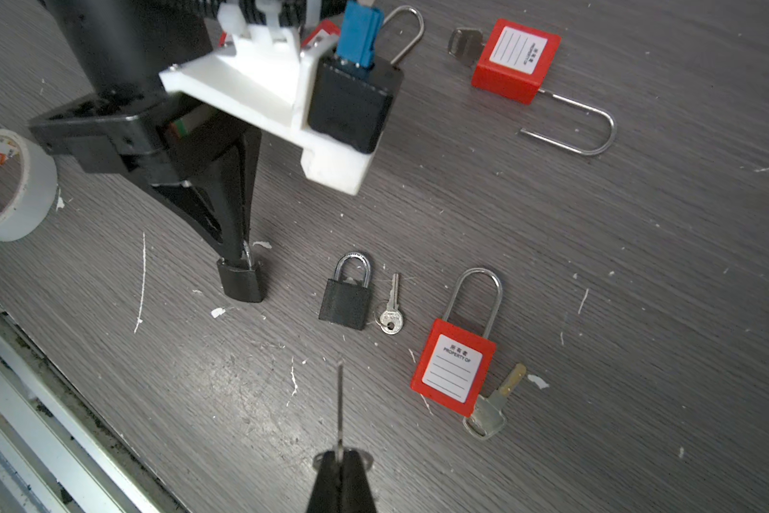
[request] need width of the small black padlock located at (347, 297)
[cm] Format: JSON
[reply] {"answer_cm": 3.2}
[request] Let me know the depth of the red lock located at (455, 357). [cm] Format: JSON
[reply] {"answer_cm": 19.9}
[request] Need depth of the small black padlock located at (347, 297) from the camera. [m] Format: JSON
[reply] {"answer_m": 0.225}
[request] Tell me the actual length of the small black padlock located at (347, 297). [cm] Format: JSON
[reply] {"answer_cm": 5.3}
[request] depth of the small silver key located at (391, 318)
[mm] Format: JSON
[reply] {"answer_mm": 227}
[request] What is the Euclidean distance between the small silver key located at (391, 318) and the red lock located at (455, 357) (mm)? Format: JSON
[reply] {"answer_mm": 49}
